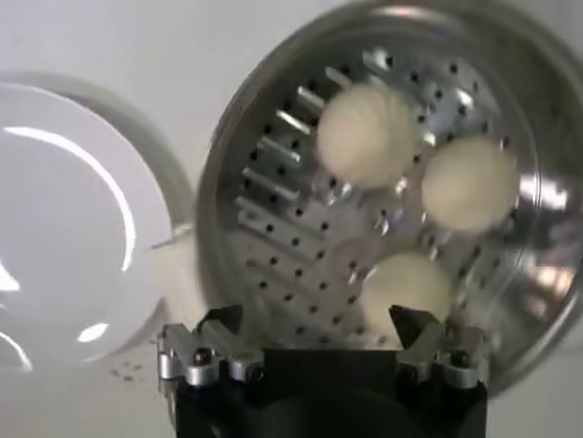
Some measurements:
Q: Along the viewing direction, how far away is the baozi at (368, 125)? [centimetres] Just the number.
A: 26.0
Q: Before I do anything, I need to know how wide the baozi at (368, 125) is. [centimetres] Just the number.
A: 7.6
